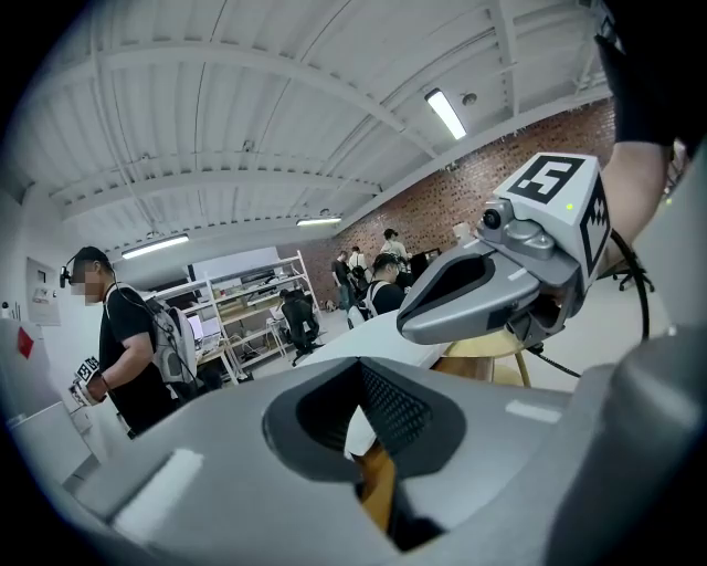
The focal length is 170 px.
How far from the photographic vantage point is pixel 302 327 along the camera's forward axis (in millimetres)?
2290

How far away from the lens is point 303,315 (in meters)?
2.333
